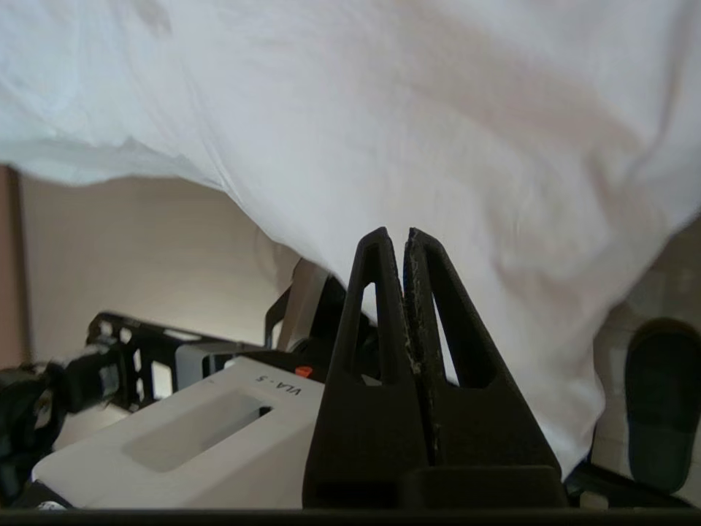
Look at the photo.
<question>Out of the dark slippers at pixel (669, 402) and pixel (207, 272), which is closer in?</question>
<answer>The dark slippers at pixel (669, 402)</answer>
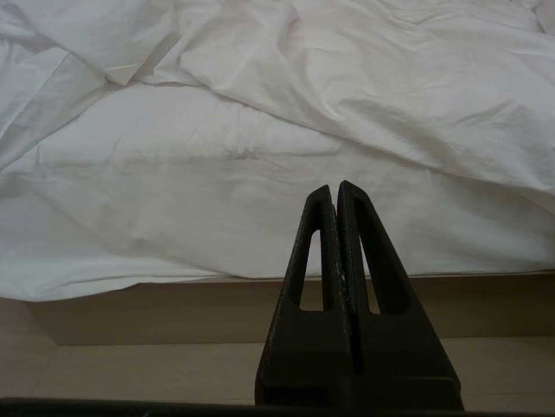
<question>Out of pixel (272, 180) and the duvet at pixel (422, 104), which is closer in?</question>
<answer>The duvet at pixel (422, 104)</answer>
